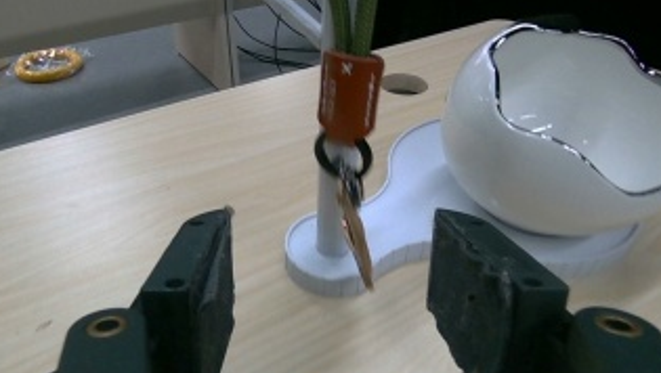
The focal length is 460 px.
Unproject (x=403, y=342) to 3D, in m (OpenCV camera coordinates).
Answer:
(0.038, 0.083, 0.239)

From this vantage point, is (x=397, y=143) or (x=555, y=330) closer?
(x=555, y=330)

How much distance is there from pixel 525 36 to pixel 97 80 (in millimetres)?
1868

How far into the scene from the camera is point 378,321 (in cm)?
24.8

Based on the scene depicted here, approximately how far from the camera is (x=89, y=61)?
75.24 inches

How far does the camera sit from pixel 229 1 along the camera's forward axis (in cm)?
148.2

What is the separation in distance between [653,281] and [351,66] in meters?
0.23

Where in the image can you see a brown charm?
[355,244]

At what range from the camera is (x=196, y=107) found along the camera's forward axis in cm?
42.3

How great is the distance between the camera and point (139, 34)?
214.9 centimetres

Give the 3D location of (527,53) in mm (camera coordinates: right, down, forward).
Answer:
(117, -79, 286)

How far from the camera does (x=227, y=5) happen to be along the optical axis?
147.9cm

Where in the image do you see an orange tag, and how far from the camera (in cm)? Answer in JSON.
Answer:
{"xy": [349, 97], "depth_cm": 18.6}

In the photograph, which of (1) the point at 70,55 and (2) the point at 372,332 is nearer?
(2) the point at 372,332

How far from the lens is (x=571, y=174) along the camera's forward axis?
228 mm

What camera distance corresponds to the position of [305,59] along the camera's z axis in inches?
74.43

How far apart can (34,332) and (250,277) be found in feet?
0.39

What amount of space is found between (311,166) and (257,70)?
1535mm

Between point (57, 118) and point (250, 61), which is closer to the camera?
point (57, 118)
